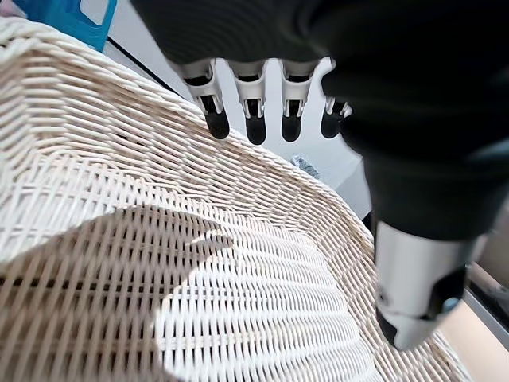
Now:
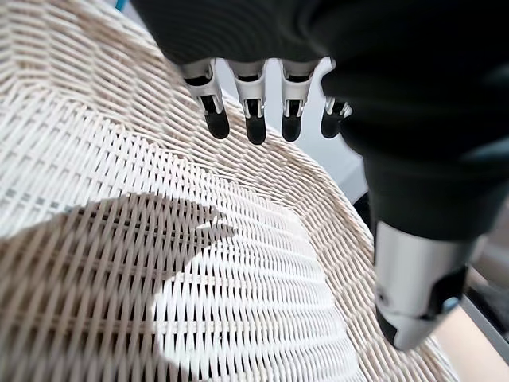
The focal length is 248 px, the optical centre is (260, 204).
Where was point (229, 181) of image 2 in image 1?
[245, 216]
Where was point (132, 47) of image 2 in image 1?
[148, 104]
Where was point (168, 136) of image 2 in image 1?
[186, 182]
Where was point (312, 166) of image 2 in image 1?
[324, 191]
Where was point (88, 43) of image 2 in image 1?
[104, 104]
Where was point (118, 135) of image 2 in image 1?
[139, 190]
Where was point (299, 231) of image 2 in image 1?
[316, 257]
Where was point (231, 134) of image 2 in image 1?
[245, 171]
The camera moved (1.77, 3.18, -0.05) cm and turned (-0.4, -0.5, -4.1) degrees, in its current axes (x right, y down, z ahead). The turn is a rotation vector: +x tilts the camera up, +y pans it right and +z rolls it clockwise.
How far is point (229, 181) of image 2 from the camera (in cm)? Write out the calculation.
Match in image 1: (245, 216)
Lens distortion: small
Corrected for the turn = (245, 216) rotated by (0.4, 0.5, 4.1) degrees = (246, 213)
Parallax in y = 213 − 181 = 32 px
Pixels from centre = 213 − 204 = 9 px
Depth = (focal length × move down − pixels from centre × move ahead) ÷ parallax = (248 × 3.18 − 9 × (-0.05)) ÷ 32 = (788.64 − (-0.45)) ÷ 32 = 789.09 ÷ 32 = 24.7 cm
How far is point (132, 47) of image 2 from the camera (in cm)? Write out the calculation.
Match in image 1: (148, 104)
Lens distortion: small
Corrected for the turn = (148, 104) rotated by (0.4, 0.5, 4.1) degrees = (158, 95)
Parallax in y = 95 − 47 = 48 px
Pixels from centre = 95 − 204 = -109 px
Depth = (focal length × move down − pixels from centre × move ahead) ÷ parallax = (248 × 3.18 − (-109) × (-0.05)) ÷ 48 = (788.64 − 5.45) ÷ 48 = 783.19 ÷ 48 = 16.3 cm
